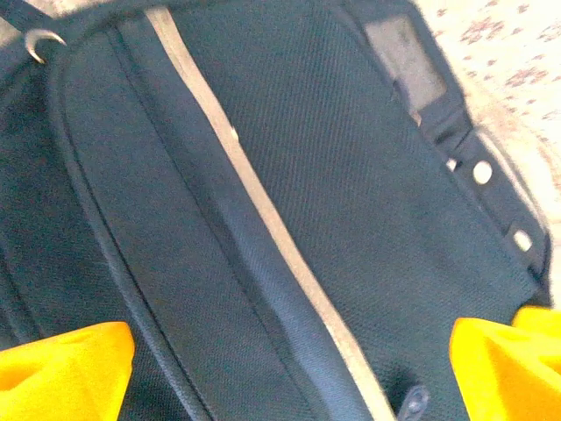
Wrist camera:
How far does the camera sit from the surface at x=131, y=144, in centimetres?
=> 14.5 centimetres.
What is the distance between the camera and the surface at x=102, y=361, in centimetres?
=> 8.0 centimetres.
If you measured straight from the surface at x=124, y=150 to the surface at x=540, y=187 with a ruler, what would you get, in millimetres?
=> 624 millimetres.
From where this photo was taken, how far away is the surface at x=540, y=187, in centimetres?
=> 54.5 centimetres.
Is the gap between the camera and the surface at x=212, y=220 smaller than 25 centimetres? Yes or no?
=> Yes.
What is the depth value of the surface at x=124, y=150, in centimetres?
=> 14.3 centimetres.
